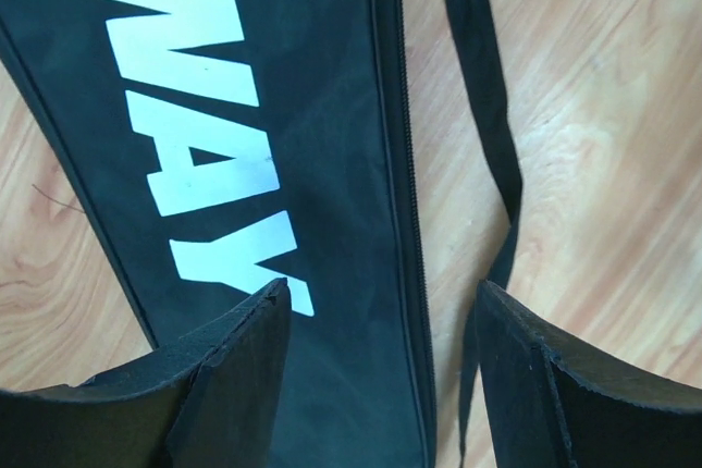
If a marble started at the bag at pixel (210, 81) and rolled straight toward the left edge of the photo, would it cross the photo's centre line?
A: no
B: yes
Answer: A
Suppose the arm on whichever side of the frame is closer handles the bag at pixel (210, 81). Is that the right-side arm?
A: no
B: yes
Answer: A
